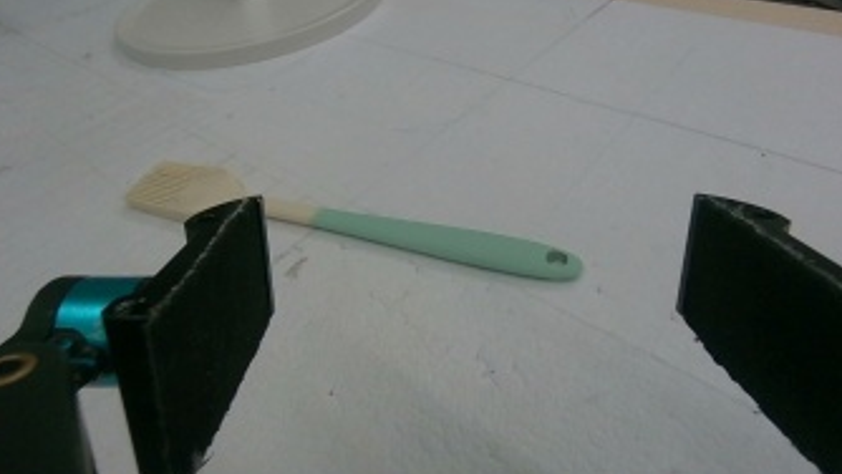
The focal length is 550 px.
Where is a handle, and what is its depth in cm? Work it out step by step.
Pixel: (518, 255)
Endpoints: (312, 215), (582, 269)
Size in pixels = sqrt((582 - 312)^2 + (269 - 215)^2) = 275 px
Physical size: about 10.8 cm
Distance from the camera = focal length * physical size / size in pixels = 550 * 10.8 / 275 = 21.6 cm
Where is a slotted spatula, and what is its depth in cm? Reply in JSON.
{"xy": [182, 187], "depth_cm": 25.3}
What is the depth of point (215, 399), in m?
0.078
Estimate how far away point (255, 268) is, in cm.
9.5
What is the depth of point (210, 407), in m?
0.077
